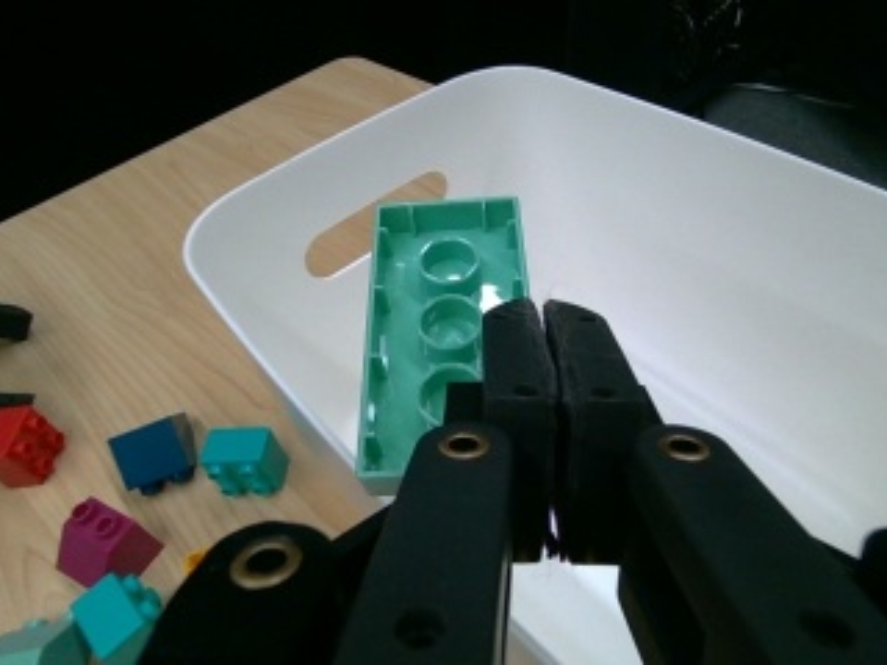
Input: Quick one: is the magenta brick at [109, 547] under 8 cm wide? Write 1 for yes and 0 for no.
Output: 1
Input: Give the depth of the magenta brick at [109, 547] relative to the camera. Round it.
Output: 27 cm
